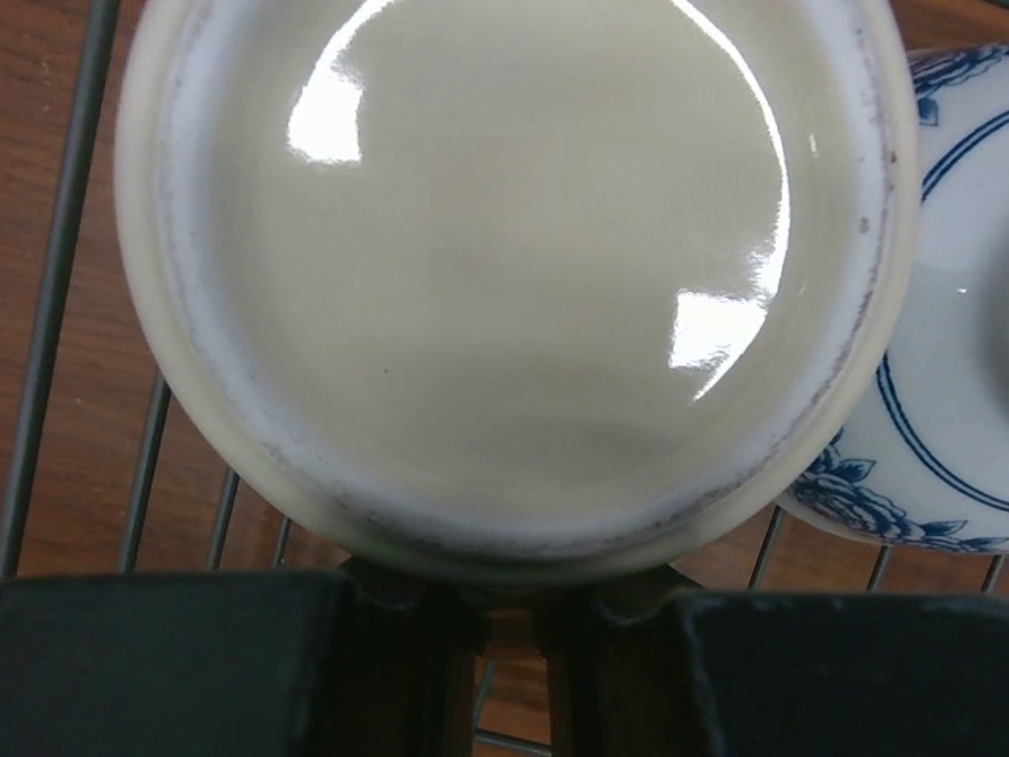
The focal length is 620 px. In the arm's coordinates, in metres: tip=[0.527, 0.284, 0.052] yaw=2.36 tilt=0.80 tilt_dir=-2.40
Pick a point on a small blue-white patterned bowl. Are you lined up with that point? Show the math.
Small blue-white patterned bowl: at (946, 363)
Going straight down, the gripper lands at: (511, 462)
Offset right in the image: about 0.071 m
Offset up in the image: about 0.025 m
Image right, in the arm's axes = (cos(yaw), sin(yaw)) = (cos(2.36), sin(2.36)) = (-0.710, 0.704)
Image up, in the arm's axes = (-sin(yaw), cos(yaw)) = (-0.704, -0.710)
Move = offset right * image right + offset up * image up = 0.071 * (-0.710, 0.704) + 0.025 * (-0.704, -0.710) = (-0.068, 0.032) m
Goal = tip + move = (0.527, 0.284) + (-0.068, 0.032) = (0.459, 0.316) m
Distance to move = sqrt((-0.068)^2 + 0.032^2) = 0.075 m
Lined up (within 0.02 m)? 0.075 >= 0.02, so no
